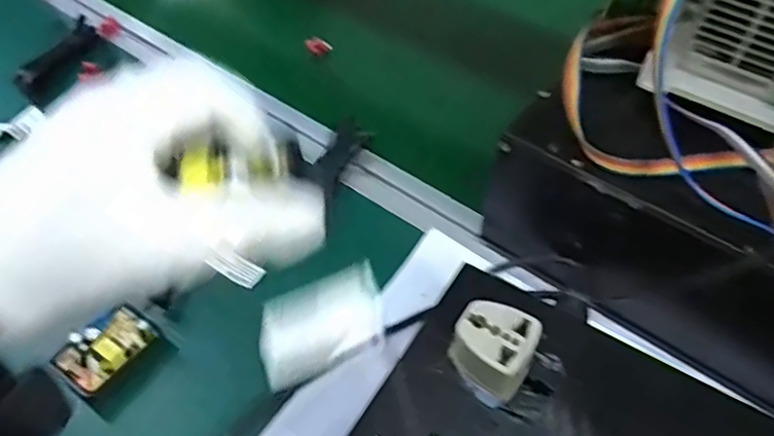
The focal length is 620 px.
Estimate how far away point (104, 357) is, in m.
0.373
